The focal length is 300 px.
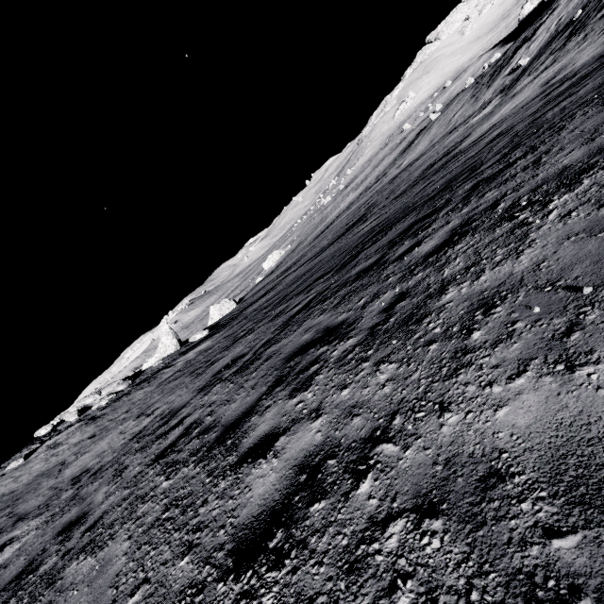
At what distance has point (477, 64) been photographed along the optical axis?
73875 mm

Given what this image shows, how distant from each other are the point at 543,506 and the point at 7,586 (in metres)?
8.31

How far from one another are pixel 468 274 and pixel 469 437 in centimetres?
201

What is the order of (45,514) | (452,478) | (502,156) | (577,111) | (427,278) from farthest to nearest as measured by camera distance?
(45,514) > (502,156) > (577,111) > (427,278) > (452,478)

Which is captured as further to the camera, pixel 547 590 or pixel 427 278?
pixel 427 278

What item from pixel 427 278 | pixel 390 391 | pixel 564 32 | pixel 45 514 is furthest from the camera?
pixel 564 32

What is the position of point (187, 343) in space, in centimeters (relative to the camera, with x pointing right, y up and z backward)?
(-859, -315, -2262)

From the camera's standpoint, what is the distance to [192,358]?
15.4m

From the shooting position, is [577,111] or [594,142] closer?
[594,142]

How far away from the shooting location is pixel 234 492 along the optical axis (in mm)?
2760

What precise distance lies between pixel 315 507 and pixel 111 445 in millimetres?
10019

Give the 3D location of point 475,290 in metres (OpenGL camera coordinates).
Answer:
(1.60, 0.11, -2.79)

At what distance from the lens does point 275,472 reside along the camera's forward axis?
8.45 feet

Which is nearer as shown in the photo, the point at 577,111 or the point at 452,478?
the point at 452,478

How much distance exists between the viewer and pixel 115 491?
18.0 ft

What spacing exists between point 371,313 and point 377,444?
2.24m

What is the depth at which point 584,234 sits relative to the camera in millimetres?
2377

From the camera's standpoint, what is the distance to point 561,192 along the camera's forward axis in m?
3.28

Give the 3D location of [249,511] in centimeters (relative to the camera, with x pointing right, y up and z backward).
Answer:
(-41, -165, -238)

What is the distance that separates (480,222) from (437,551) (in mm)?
4079

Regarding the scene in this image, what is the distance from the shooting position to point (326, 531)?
1.75 m

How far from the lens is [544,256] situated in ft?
8.20

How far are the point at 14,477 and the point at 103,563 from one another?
16038 millimetres
